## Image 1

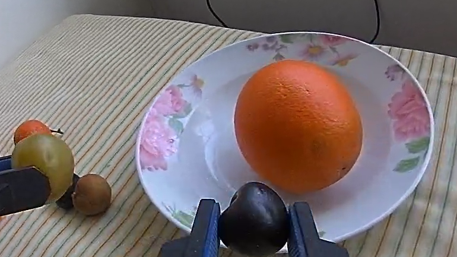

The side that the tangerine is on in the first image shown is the right.
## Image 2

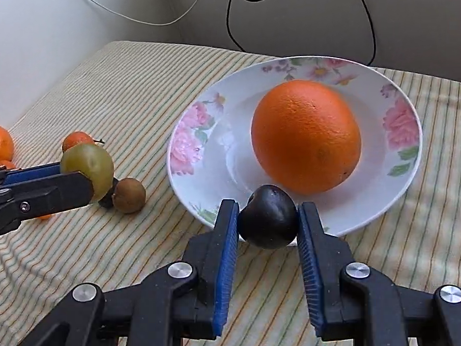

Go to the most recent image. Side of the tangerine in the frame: right.
